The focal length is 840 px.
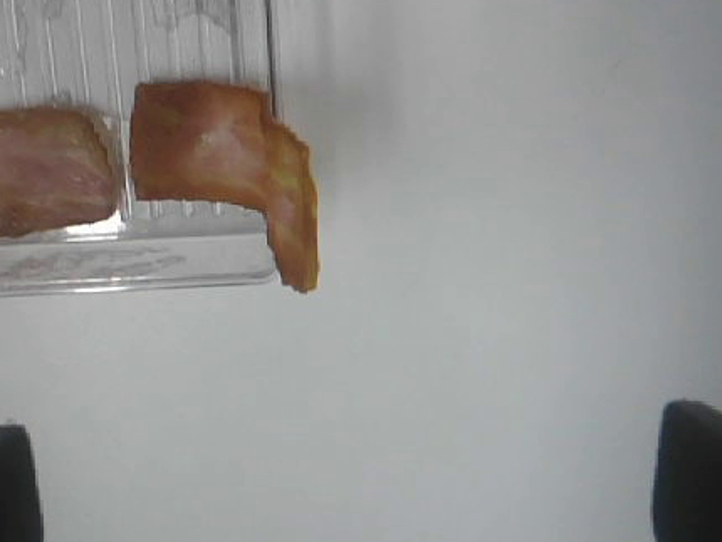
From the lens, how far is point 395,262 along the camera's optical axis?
29.9cm

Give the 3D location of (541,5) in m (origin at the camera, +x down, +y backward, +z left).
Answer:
(-0.089, -0.283, -0.060)

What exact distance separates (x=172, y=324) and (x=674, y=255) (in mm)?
180

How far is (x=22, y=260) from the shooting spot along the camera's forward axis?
0.906 feet

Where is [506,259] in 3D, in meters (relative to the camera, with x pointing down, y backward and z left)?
(-0.004, -0.300, -0.052)

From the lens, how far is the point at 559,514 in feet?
1.052

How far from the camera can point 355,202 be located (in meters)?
0.294

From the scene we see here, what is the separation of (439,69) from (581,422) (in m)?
0.138

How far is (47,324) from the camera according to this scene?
0.301m

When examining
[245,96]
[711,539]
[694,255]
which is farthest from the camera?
[694,255]

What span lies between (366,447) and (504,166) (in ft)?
0.375

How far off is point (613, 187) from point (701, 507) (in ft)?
0.656

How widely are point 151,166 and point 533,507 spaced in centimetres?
18.8

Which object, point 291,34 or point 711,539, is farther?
point 291,34

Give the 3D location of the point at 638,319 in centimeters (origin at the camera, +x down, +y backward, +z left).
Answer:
(1.7, -30.5, -9.9)

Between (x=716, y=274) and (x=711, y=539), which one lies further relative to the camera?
(x=716, y=274)

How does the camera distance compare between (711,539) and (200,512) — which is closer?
(711,539)

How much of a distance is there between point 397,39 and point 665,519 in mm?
201

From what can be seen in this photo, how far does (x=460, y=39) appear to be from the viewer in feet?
0.933

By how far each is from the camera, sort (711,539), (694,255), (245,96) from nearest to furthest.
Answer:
(711,539) → (245,96) → (694,255)

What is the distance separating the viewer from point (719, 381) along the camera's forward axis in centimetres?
31.1

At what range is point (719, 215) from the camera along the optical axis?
0.979 feet

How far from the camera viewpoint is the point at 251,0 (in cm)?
28.1
